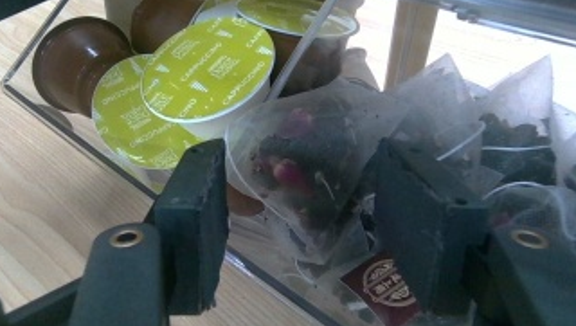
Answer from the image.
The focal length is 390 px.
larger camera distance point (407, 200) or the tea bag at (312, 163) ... the tea bag at (312, 163)
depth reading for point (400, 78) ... 22.8 centimeters
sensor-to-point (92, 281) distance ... 5.7 centimeters
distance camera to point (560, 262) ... 6.3 centimeters
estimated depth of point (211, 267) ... 7.8 centimeters
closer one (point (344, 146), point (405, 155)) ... point (405, 155)
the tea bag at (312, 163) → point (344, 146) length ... 1.2 centimeters
